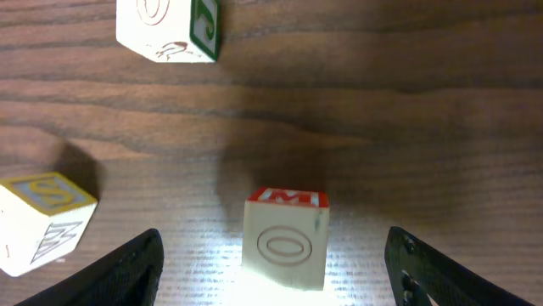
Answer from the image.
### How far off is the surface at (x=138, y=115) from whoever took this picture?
That's 13.7 cm.

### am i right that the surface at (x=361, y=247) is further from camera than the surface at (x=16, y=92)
No.

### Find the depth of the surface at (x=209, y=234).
Roughly 13.3 cm.

